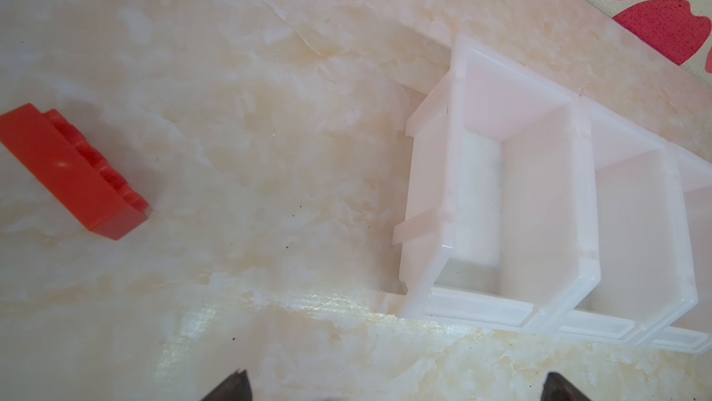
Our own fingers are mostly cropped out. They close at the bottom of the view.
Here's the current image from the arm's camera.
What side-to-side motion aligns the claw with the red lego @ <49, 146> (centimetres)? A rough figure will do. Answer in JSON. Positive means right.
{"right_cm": -17}

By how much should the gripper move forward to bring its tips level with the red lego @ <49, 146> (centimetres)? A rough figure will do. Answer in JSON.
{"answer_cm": 9}

